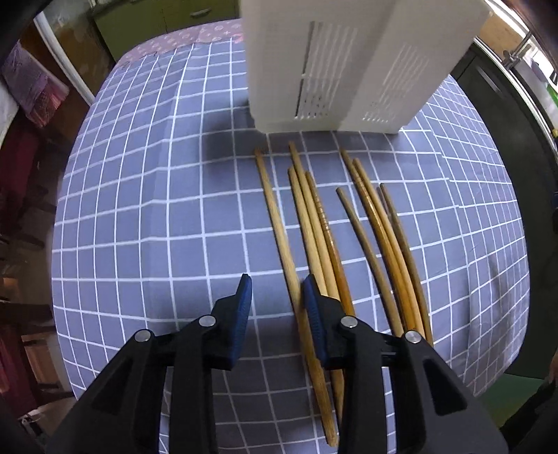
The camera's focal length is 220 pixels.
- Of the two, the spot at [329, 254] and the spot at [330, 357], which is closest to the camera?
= spot at [330, 357]
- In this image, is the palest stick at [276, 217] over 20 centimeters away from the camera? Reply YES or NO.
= NO
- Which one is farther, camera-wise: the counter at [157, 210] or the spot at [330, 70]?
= counter at [157, 210]
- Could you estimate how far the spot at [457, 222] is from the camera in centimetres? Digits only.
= 14.6
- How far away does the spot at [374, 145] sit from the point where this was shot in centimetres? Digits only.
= 15.8
